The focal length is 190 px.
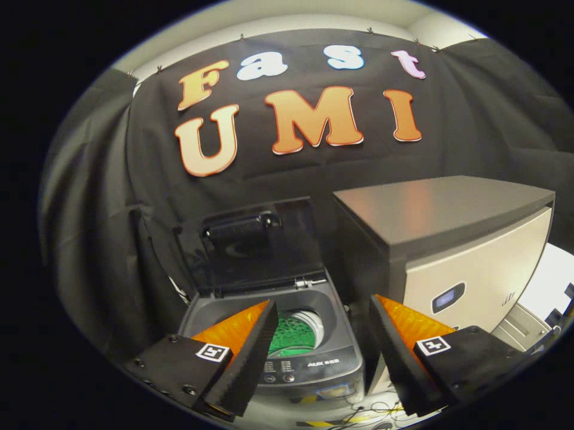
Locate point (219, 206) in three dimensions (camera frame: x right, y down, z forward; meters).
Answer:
(-0.275, -0.040, 0.749)

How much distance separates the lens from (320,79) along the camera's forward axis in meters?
0.609

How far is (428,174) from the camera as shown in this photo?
67.3 centimetres

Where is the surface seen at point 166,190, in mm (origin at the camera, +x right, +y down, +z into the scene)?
(-562, -129, 748)

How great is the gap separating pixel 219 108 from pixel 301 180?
0.511 meters

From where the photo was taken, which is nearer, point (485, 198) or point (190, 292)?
point (485, 198)

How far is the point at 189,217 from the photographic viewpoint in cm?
76.8

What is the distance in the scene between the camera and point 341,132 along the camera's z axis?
0.662 meters

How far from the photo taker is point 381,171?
68.7cm

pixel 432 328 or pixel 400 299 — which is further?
pixel 400 299

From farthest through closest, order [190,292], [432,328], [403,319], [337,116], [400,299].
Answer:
[190,292], [337,116], [400,299], [403,319], [432,328]

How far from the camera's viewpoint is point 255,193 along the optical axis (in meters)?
0.731

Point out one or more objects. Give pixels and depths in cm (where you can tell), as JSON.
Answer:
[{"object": "small grey top-loading washing machine", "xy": [286, 359]}, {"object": "green cloth", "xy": [290, 335]}, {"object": "taller cabinet-like appliance", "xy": [459, 251], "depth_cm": 15.2}]

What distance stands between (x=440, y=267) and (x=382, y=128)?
72.2 centimetres

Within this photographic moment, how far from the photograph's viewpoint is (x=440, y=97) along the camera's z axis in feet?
1.852

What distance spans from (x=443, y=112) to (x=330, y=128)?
653 millimetres

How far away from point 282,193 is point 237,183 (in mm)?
185

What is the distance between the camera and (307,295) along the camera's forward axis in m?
0.434
